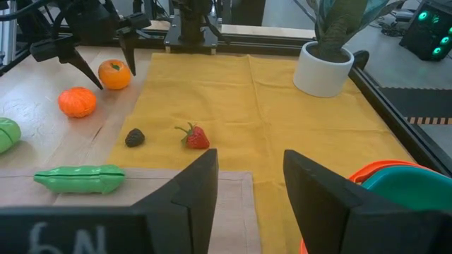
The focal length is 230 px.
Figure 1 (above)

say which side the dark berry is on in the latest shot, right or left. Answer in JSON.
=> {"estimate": "left"}
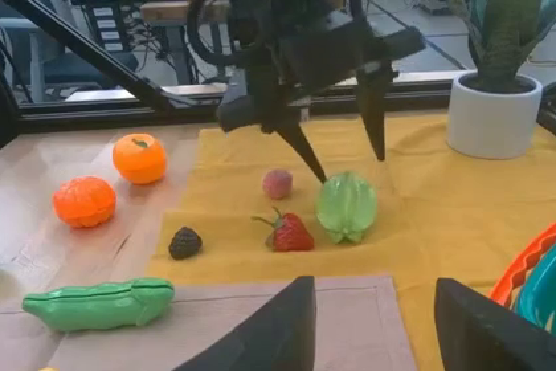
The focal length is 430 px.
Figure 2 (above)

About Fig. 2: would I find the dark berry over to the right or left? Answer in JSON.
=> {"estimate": "left"}
